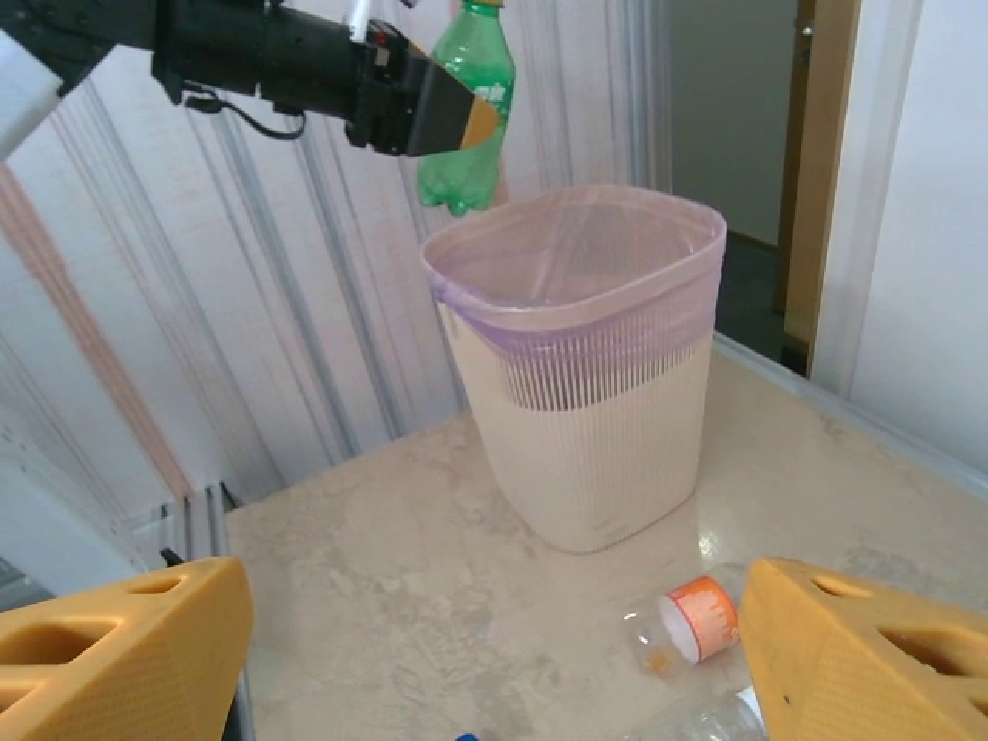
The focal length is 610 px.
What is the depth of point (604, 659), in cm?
52.9
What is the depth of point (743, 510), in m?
0.638
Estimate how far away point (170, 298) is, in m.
0.708
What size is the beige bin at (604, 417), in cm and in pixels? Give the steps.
Physical span ≈ 37.0 cm
Opposite edges: (556, 191), (665, 515)
Apparent span = sqrt((665 - 556)^2 + (515 - 191)^2) = 342 px
